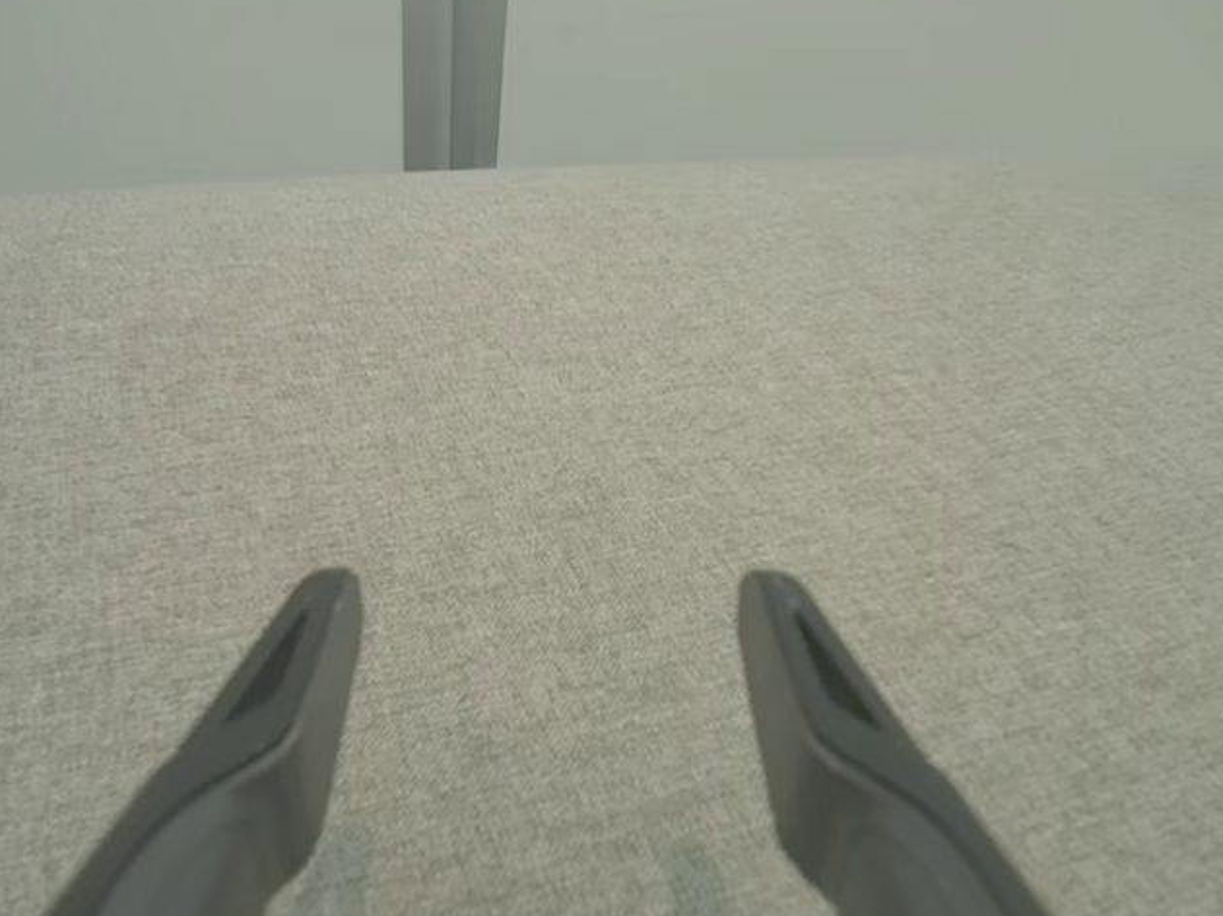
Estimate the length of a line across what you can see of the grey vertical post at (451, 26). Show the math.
True span ≈ 6.7 cm
Opposite edges: (402, 26), (505, 26)
Span in pixels = 505 - 402 = 103 px
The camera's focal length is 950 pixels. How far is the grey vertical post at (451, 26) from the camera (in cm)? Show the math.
Depth = focal length × true span / span in pixels = 950 × 6.7 / 103 = 61.8 cm
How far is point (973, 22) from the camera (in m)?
0.70
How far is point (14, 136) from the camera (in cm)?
54.1
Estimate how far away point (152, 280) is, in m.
0.24
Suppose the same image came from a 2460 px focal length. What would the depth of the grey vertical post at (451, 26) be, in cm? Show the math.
Depth = focal length × true span / span in pixels = 2460 × 6.7 / 103 = 160.0 cm
